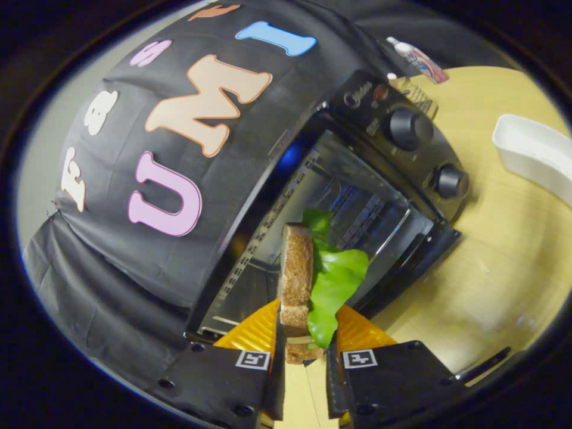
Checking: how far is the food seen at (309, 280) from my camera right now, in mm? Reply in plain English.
From the lens, the food seen at (309, 280) is about 98 mm away.

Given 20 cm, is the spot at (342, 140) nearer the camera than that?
yes

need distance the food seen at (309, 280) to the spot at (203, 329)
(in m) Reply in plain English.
In the real scene, the food seen at (309, 280) and the spot at (203, 329) are separated by 0.166 m, point to point.

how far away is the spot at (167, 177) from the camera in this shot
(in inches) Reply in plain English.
Seen from the camera, the spot at (167, 177) lies at a depth of 21.8 in.

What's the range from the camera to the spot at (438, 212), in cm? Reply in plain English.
The spot at (438, 212) has a depth from the camera of 14.8 cm.

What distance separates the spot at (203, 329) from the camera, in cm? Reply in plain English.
In camera coordinates, the spot at (203, 329) has a depth of 16.7 cm.

